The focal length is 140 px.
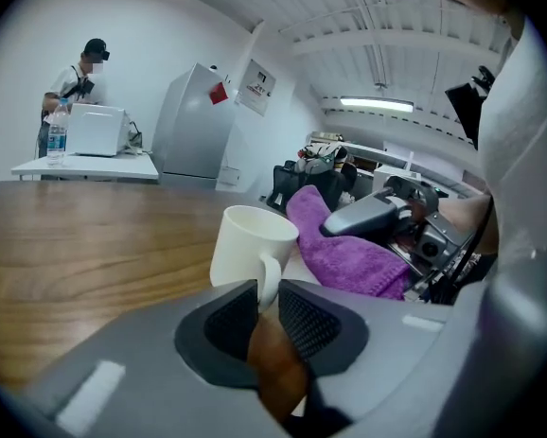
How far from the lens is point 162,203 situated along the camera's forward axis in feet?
0.985

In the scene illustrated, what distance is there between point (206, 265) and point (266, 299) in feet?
0.410

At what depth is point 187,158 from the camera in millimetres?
966

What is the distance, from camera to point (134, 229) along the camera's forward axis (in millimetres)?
181

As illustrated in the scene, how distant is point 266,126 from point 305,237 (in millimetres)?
2177

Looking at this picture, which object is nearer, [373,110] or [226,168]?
[226,168]

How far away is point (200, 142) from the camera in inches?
38.62

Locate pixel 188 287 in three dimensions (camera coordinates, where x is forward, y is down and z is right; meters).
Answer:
(0.143, 0.081, -0.097)

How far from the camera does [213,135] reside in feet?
3.428

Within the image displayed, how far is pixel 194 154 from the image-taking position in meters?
0.996

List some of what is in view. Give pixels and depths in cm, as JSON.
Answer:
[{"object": "white mug", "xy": [248, 248], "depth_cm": 11.6}]

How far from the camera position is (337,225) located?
122 millimetres

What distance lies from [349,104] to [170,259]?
10.219 ft

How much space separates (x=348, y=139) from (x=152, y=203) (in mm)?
4324

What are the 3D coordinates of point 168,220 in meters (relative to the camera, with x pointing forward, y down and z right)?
(0.247, 0.006, -0.211)

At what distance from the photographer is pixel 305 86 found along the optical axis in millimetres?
2125

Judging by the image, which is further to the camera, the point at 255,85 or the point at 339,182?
the point at 255,85

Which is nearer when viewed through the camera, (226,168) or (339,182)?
(339,182)
